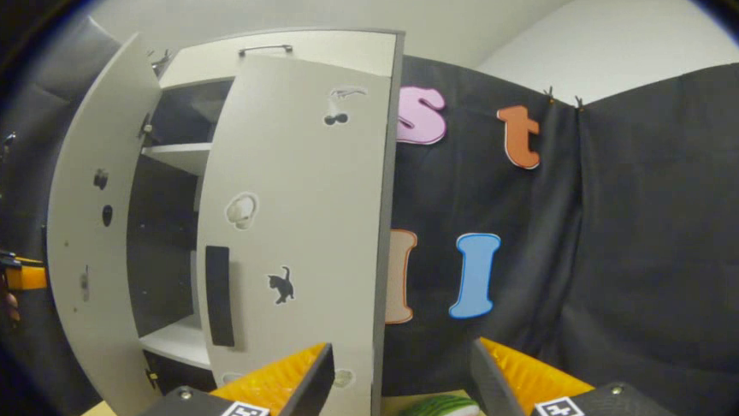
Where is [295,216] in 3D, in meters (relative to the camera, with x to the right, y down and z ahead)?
(-0.106, 0.013, 0.384)

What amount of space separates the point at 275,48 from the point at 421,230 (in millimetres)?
660

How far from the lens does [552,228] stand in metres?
0.83

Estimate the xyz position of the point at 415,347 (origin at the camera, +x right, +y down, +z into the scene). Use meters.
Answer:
(0.140, 0.514, 0.773)

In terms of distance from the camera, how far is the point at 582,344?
678 millimetres

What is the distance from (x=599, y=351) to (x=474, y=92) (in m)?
1.18

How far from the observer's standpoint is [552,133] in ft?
2.88

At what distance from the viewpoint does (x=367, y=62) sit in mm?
455

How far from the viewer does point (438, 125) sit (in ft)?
2.66

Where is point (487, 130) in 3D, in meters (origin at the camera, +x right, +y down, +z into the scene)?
(0.390, -0.307, 0.838)

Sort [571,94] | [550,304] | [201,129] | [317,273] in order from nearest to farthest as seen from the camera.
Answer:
1. [317,273]
2. [201,129]
3. [550,304]
4. [571,94]

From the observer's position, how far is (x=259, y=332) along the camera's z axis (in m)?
0.35

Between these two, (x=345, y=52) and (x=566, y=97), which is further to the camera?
(x=566, y=97)

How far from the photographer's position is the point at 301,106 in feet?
1.30

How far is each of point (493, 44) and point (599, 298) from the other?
218.0 centimetres

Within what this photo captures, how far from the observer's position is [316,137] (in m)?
0.40

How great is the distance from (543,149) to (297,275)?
3.222 feet

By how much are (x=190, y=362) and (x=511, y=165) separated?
43.99 inches

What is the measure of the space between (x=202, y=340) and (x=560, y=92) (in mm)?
1868

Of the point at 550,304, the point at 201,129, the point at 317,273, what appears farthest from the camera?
the point at 550,304

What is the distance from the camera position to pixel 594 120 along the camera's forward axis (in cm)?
83.9

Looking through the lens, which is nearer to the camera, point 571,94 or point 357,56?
point 357,56

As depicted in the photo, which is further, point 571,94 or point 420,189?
point 571,94
